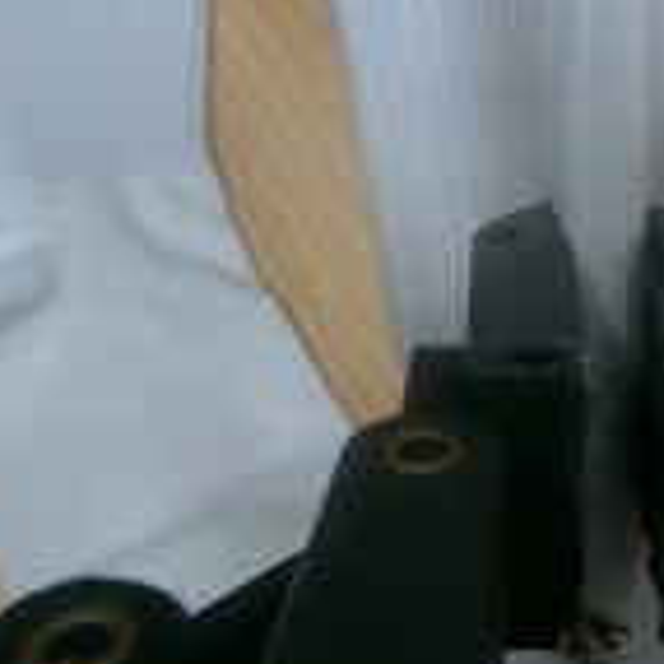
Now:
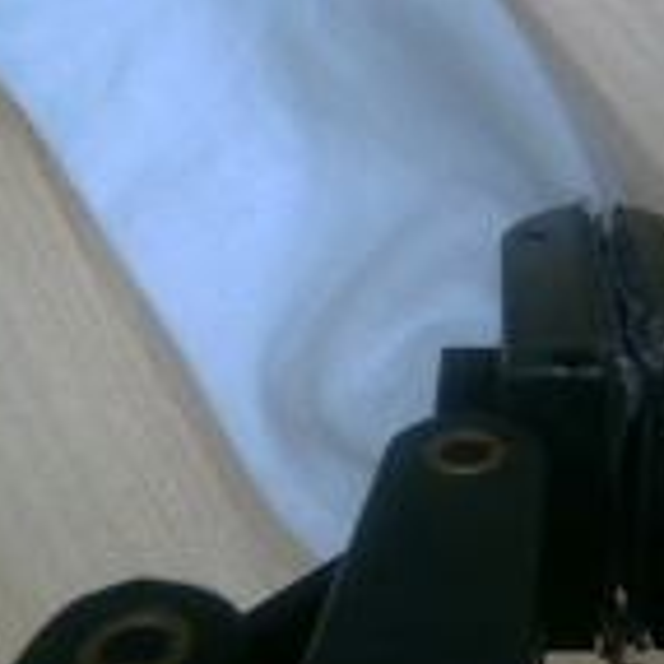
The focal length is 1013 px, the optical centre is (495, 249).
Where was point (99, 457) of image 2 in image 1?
out of view
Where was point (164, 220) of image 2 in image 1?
hidden
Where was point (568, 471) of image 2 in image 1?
on the gripper
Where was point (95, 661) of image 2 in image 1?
on the gripper
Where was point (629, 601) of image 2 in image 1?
on the gripper
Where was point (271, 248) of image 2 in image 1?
hidden
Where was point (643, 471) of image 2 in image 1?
on the gripper
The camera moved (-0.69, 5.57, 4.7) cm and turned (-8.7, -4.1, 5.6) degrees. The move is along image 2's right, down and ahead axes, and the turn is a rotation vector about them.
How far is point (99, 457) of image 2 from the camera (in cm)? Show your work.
Same point in image 1: out of view, so can't triangulate
Depth ≈ 17.5 cm
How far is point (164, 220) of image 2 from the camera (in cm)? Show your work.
Same point in image 1: hidden, so can't triangulate
Depth ≈ 18.0 cm
